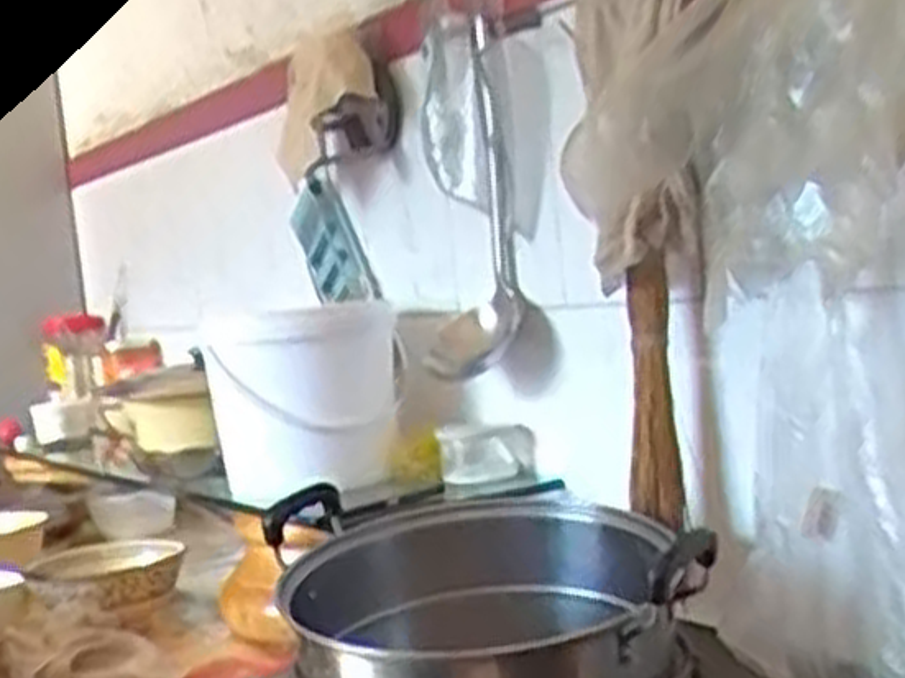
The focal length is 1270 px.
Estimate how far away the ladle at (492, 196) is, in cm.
133.7
